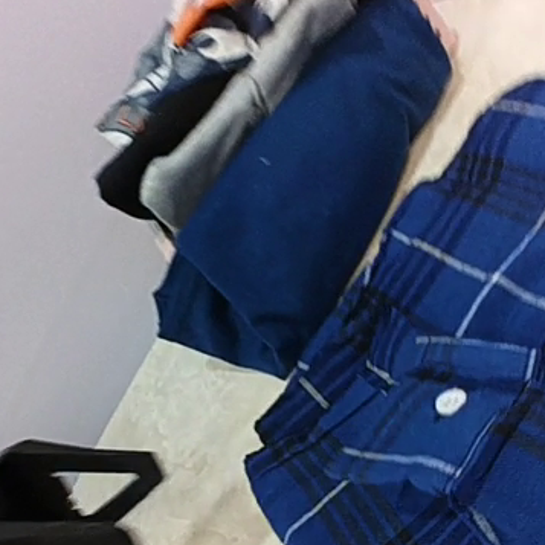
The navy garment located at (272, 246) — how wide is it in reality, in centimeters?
10.3 centimeters
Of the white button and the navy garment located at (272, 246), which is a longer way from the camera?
the navy garment
